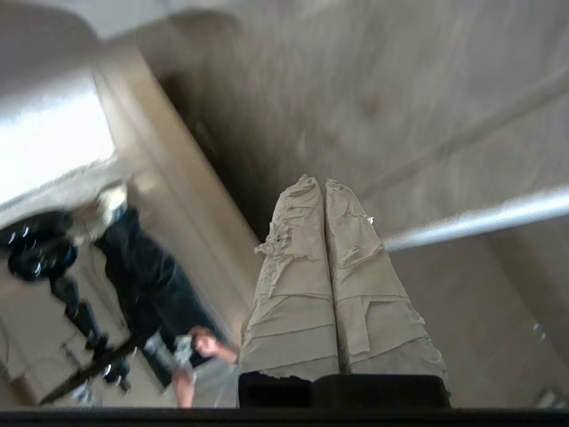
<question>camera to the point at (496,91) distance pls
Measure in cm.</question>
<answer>It's 22.7 centimeters away.</answer>
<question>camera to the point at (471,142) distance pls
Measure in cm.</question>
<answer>That's 26.3 centimeters.</answer>
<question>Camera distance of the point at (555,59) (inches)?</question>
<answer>7.5 inches from the camera.</answer>
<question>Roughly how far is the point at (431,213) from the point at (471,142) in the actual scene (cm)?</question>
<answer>Around 9.2 centimeters, point to point.</answer>
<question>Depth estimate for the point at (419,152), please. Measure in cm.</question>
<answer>Estimated at 30.9 centimeters.</answer>
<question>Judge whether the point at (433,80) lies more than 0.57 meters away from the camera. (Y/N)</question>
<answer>N</answer>
